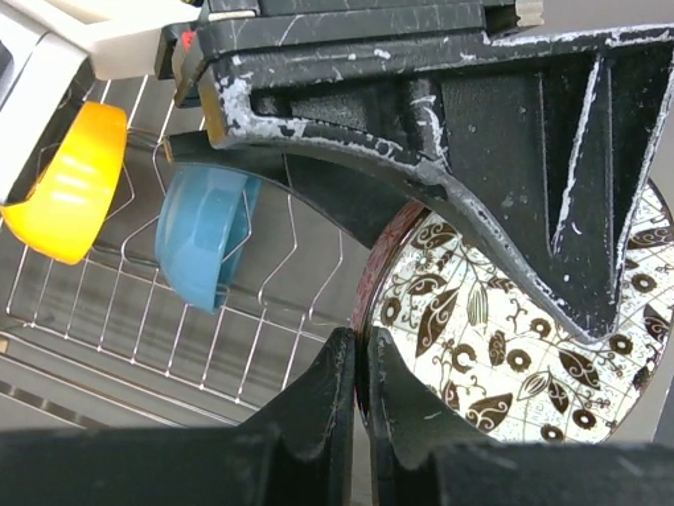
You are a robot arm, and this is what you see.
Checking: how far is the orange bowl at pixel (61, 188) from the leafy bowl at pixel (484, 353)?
~272 millimeters
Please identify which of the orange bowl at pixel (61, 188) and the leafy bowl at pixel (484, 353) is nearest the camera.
the leafy bowl
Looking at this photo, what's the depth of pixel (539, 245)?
~124 millimeters
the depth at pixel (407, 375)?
~103 millimeters
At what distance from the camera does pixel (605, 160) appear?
~125 millimeters
